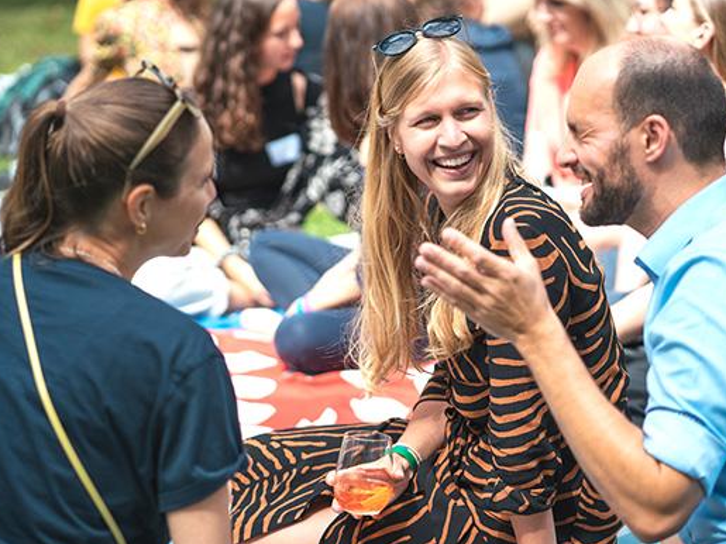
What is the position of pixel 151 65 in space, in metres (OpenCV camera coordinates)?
(-0.40, -0.39, 2.52)

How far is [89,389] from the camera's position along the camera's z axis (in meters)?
2.14

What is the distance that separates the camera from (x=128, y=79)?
2261 millimetres

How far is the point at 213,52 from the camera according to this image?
21.1 feet

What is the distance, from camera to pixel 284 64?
21.5ft

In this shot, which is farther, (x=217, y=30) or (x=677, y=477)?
(x=217, y=30)

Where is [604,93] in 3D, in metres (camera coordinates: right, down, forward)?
(0.45, -0.33, 2.46)

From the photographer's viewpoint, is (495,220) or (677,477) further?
(495,220)

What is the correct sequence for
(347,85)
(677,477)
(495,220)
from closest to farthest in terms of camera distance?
(677,477)
(495,220)
(347,85)

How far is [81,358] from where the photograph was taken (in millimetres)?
2142

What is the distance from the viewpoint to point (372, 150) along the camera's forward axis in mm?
3389

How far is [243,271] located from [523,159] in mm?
1466

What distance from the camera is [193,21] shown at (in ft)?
24.2

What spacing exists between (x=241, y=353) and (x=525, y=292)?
3018 millimetres

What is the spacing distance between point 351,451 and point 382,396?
151cm

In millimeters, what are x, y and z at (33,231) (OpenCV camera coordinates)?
(-561, -68, 2261)

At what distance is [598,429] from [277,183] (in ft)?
15.1

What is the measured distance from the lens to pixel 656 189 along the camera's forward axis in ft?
7.95

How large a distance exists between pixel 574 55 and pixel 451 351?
324 centimetres

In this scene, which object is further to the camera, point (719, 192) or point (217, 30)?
point (217, 30)

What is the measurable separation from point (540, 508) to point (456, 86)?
3.38 feet

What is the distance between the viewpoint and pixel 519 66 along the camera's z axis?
24.2 ft

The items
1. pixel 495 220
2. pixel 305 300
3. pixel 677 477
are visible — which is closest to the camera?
pixel 677 477
